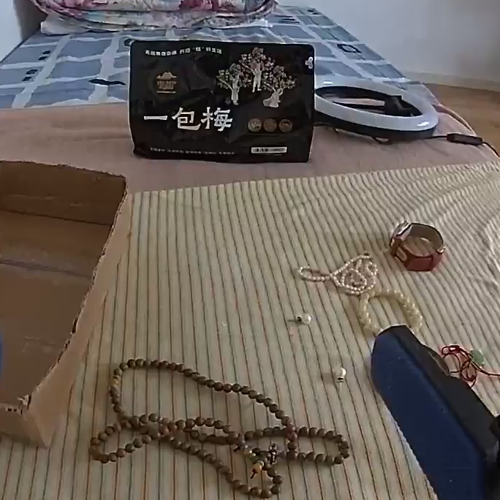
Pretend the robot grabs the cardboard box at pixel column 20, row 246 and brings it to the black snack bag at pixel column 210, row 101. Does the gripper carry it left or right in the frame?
right
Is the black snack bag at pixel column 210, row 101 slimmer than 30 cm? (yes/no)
yes
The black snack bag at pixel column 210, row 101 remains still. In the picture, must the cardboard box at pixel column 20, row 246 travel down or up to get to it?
up
